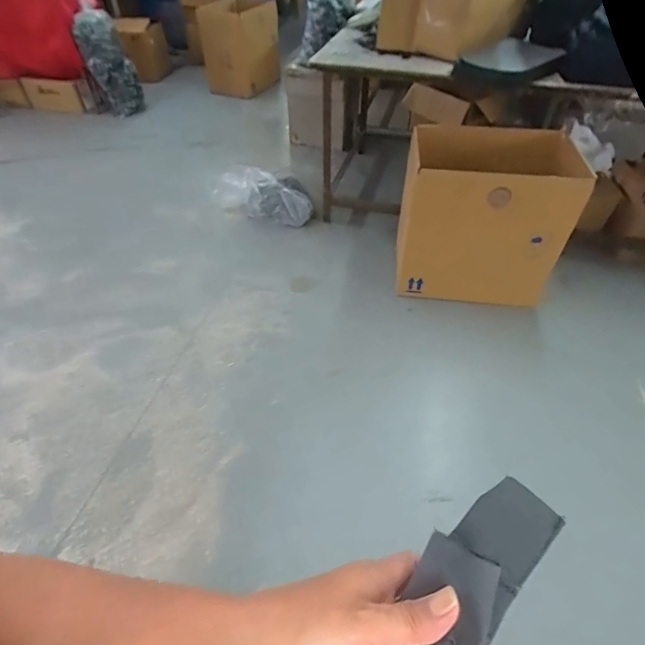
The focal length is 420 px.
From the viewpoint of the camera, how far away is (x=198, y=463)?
4.620 ft

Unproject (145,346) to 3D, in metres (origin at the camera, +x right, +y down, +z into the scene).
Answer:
(-0.772, 0.106, 1.815)

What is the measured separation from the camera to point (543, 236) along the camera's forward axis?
164.4 cm

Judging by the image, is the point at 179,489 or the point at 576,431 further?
the point at 576,431

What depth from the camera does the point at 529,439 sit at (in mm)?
1759

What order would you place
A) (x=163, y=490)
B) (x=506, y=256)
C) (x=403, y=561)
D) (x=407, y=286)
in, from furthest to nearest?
(x=407, y=286)
(x=506, y=256)
(x=163, y=490)
(x=403, y=561)

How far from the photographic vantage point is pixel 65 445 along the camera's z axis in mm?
1545

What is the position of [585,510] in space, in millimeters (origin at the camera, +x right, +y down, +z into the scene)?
(1031, 738, 1633)

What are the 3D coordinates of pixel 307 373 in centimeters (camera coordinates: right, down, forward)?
(-6.1, 20.5, 167.4)

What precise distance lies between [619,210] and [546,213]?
0.91 m

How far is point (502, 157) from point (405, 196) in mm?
438

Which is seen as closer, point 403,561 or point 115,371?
point 403,561

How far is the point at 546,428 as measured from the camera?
69.29 inches

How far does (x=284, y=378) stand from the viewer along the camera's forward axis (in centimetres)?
166.1

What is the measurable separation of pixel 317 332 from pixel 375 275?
506mm

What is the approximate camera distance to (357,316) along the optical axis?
1.91 metres

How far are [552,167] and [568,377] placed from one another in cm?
88.2

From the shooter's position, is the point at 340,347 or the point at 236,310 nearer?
the point at 340,347

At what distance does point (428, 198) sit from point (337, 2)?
146.1 cm

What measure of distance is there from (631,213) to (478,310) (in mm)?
963

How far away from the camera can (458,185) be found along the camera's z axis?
59.34 inches

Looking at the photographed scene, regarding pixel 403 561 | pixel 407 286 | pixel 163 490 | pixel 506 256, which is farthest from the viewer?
pixel 407 286

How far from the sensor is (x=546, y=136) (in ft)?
5.51
